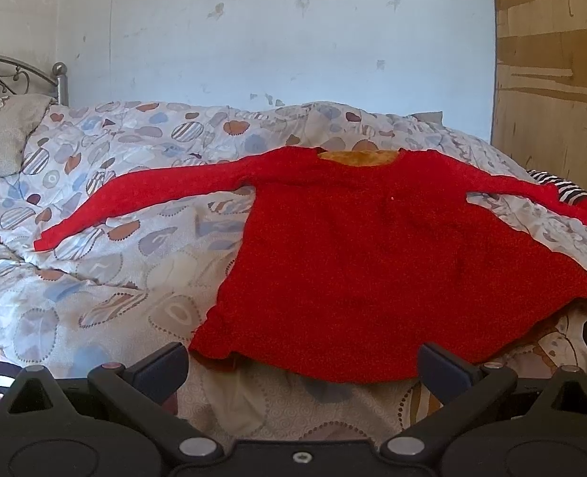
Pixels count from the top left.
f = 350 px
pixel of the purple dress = Purple dress not found
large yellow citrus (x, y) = Not in the image
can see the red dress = Yes
